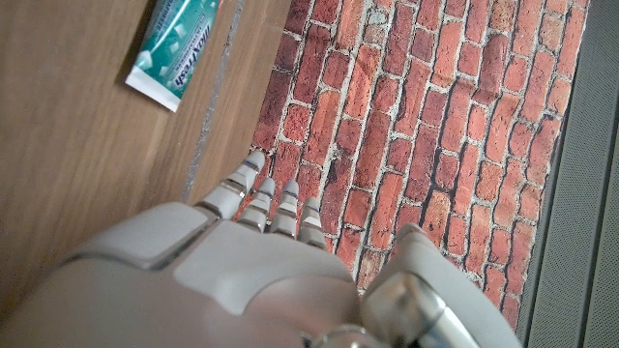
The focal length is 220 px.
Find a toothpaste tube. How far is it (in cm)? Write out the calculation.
Location: (181, 19)
Edges: (145, 35), (198, 56)
Size in pixels = √((198 - 145)² + (56 - 35)²) = 57 px
Physical size ≈ 3.7 cm
Depth = focal length · physical size / size in pixels = 220 · 3.7 / 57 = 14.3 cm
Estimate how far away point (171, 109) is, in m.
0.179
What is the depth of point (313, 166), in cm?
54.2
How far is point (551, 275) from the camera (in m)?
1.106
